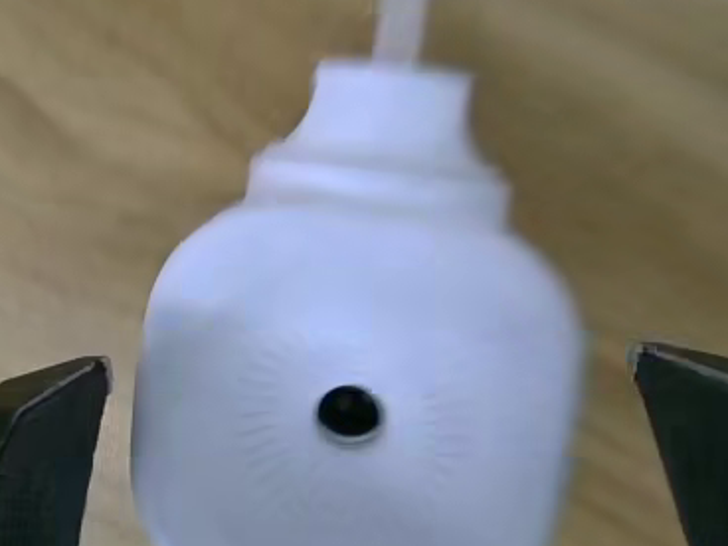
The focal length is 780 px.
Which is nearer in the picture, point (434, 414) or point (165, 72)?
point (434, 414)

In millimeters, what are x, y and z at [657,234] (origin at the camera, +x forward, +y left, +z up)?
(122, -45, 6)

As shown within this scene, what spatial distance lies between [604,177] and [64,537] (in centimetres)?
9.0

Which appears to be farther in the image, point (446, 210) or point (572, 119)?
point (572, 119)

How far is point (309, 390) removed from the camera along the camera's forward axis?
83 mm

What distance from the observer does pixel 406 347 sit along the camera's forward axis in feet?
0.273

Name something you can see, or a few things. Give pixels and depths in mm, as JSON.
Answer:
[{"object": "heater", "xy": [359, 420], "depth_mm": 85}]

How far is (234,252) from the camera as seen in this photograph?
87mm

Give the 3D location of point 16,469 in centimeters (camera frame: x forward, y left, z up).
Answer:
(7.3, 3.4, -1.9)

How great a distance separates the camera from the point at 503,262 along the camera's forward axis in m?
0.086

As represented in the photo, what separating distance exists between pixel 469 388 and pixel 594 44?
6.1 centimetres

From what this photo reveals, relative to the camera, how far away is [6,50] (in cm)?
11.5

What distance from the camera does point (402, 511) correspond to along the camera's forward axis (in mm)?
88

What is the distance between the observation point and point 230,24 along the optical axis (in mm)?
115

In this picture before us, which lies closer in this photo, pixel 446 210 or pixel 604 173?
pixel 446 210

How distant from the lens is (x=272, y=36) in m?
0.115

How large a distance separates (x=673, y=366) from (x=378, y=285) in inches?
1.60

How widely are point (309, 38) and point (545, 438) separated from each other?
0.218ft
